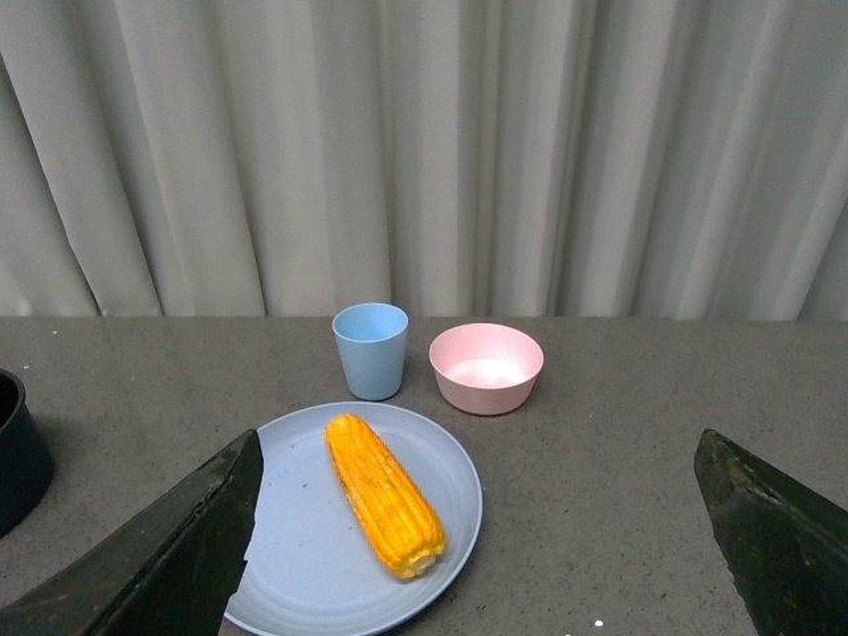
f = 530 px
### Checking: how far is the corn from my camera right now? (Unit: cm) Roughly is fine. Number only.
39

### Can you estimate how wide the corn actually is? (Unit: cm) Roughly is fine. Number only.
5

